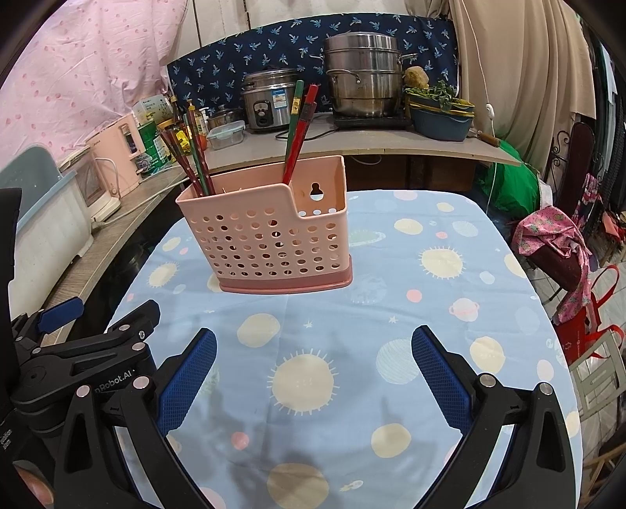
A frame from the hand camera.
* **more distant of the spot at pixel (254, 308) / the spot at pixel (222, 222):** The spot at pixel (254, 308)
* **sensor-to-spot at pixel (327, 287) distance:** 30 cm
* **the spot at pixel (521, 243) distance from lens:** 67 cm
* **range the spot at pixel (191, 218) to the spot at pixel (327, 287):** 18 cm
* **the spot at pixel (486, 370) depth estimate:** 19 cm
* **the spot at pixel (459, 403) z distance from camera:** 6 cm
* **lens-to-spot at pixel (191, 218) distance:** 25 cm
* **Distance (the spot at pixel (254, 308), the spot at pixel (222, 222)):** 12 cm
